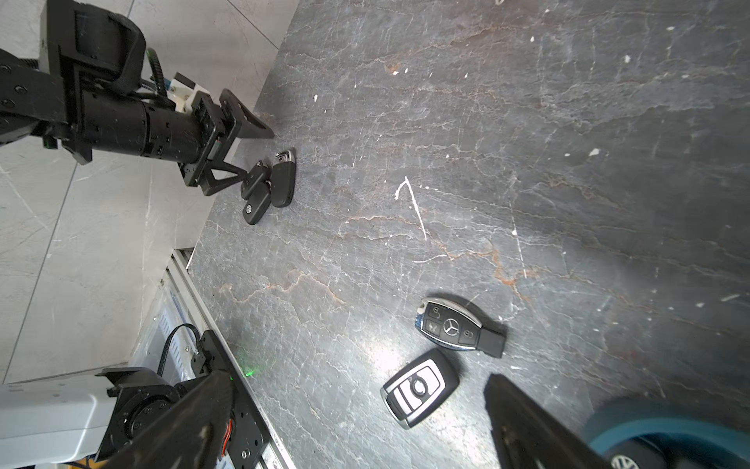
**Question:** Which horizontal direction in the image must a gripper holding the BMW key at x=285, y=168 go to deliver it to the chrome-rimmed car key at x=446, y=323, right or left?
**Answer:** Right

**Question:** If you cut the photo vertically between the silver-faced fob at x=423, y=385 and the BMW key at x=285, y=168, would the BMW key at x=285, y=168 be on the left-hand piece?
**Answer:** Yes

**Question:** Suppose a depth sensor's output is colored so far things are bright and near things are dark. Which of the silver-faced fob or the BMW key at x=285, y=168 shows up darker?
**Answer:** The silver-faced fob

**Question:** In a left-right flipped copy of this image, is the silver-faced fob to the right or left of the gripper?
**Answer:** Left

